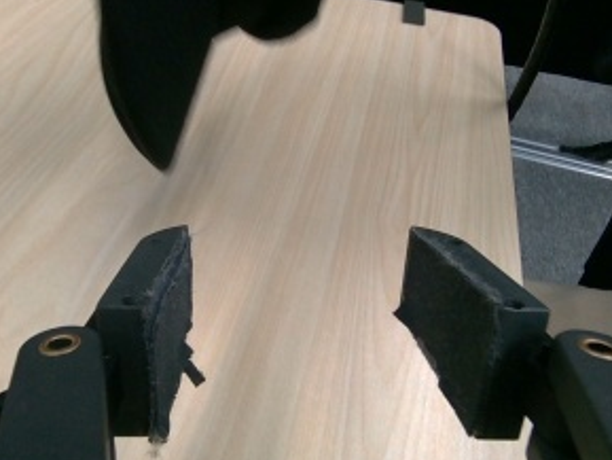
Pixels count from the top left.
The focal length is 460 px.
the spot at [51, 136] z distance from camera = 29.3 cm
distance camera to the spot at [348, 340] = 23.3 cm
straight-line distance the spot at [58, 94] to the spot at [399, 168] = 25.0 cm
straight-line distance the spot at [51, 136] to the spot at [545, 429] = 31.5 cm
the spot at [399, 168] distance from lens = 31.9 cm
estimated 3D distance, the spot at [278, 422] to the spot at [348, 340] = 5.4 cm
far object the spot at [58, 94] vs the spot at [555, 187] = the spot at [555, 187]
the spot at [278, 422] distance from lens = 20.2 cm
